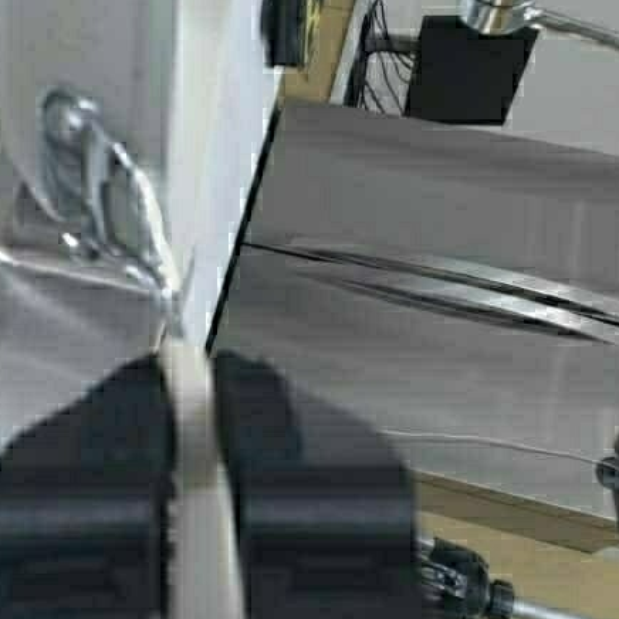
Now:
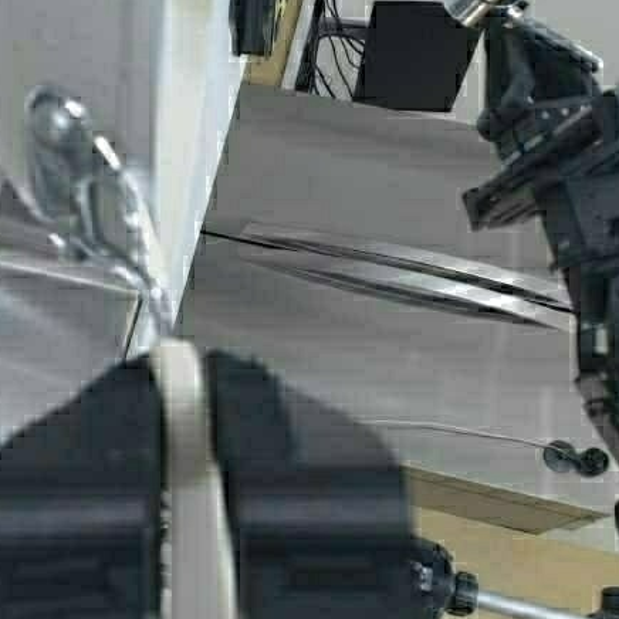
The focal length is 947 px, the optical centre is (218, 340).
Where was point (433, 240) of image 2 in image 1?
[479, 252]
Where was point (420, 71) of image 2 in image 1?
[469, 84]
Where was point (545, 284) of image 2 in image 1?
[591, 295]
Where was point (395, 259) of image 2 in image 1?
[439, 270]
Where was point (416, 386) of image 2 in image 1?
[461, 399]
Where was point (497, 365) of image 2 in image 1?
[544, 378]
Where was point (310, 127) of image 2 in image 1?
[355, 139]
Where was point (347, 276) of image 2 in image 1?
[391, 287]
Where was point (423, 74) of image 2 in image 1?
[471, 87]
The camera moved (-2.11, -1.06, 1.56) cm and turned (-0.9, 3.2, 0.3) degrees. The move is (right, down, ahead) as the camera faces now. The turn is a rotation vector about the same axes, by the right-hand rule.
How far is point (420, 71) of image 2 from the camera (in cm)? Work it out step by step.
Same point in image 1: (469, 84)
Lens distortion: small
Without the rotation = (469, 84) rotated by (0.9, -3.2, -0.3) degrees = (413, 70)
Shift in x = 413 − 420 = -7 px, too small to triangulate
Depth by eye ≈ 282.3 cm
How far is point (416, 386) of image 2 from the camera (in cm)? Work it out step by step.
Same point in image 1: (461, 399)
Lens distortion: small
Without the rotation = (461, 399) rotated by (0.9, -3.2, -0.3) degrees = (405, 382)
Shift in x = 405 − 416 = -11 px
Pixels from centre = 405 − 218 = 187 px
Depth = (focal length × move right − pixels from centre × move ahead) / shift = (947 × (-2.11) − 187 × 1.56) / (-11) = (-1998.17 − 291.72) / (-11) = -2289.89 / (-11) = 208.2 cm
